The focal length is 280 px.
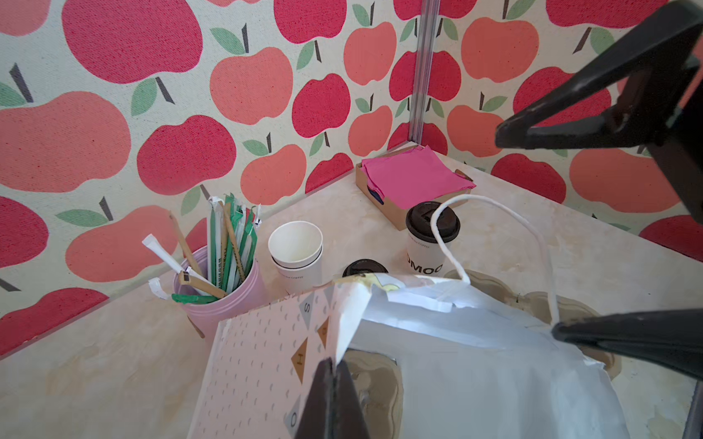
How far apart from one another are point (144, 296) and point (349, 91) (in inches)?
25.62

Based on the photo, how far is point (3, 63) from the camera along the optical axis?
329 mm

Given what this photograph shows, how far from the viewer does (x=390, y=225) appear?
65.6cm

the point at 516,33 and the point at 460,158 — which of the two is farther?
the point at 460,158

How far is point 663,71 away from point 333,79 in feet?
2.130

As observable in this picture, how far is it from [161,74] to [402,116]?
69.5 centimetres

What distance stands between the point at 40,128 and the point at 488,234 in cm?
81.1

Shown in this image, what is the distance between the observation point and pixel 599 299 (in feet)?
1.682

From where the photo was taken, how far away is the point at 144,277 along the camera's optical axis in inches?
22.51

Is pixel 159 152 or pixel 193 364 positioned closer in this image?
pixel 193 364

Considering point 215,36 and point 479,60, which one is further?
point 479,60

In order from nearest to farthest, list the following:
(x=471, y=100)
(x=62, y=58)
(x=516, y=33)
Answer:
(x=62, y=58), (x=516, y=33), (x=471, y=100)

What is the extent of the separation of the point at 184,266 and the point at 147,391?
0.630 feet

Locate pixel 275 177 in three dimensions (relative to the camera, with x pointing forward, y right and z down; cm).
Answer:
(69.7, -19.6, -10.1)

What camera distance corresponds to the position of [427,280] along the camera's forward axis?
0.459 feet

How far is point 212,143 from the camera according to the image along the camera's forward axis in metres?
0.558

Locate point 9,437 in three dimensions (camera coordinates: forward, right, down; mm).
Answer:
(356, -471, 281)

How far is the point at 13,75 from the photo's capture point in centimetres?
33.8

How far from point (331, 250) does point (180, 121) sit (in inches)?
14.89

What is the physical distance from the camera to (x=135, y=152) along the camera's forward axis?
0.470 m

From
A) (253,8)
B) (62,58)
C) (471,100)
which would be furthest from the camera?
(471,100)

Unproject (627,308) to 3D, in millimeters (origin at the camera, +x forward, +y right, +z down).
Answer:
(498, 451, 137)

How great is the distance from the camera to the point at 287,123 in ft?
2.163
